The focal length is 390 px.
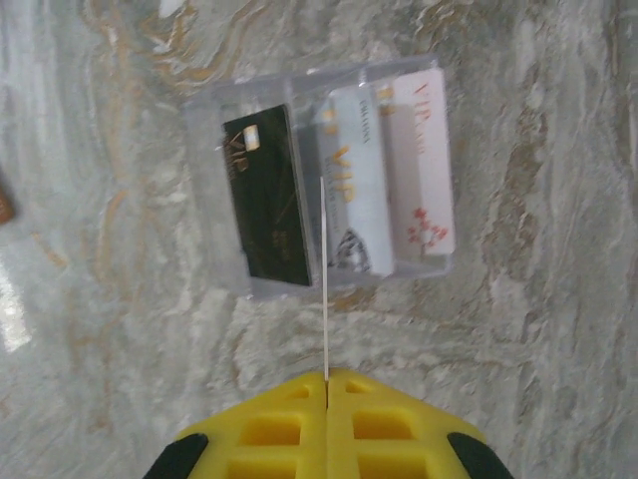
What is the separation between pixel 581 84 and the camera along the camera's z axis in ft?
0.884

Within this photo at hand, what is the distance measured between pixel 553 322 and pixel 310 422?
0.296m

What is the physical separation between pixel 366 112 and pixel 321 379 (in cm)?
12.6

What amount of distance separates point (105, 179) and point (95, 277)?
0.054 metres

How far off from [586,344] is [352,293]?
208 millimetres

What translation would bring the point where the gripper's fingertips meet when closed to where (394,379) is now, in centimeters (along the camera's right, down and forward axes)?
(5.0, 6.2, 17.6)

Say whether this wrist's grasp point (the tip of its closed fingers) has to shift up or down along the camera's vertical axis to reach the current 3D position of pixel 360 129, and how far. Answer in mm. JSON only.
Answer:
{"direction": "up", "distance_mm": 86}

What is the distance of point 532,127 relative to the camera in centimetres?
26.5

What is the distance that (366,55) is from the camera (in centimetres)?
22.9

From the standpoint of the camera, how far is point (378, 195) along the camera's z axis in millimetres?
179

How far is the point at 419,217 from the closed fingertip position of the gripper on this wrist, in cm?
11.8

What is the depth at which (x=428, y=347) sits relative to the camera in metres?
0.272

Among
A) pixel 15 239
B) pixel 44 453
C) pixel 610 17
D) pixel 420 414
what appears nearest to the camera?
pixel 420 414

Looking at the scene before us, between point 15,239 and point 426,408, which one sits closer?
point 426,408

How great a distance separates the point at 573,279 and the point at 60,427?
0.359 m

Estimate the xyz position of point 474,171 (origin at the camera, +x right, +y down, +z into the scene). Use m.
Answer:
(0.103, -0.046, 0.259)

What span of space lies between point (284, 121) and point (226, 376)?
157 mm

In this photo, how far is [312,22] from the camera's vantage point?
0.218 m

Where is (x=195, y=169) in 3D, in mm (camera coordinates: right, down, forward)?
(-69, -39, 215)

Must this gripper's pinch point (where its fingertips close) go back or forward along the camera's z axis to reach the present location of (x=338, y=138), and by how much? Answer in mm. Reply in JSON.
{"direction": "forward", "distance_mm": 94}

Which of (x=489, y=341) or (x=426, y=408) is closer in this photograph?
(x=426, y=408)

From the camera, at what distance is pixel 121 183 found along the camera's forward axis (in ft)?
0.679

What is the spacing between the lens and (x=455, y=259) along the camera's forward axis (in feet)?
0.873

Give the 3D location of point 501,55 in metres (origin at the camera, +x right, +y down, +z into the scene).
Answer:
(0.118, -0.120, 0.251)

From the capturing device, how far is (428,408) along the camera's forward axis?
70 mm

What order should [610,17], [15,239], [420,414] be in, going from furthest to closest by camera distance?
[610,17]
[15,239]
[420,414]
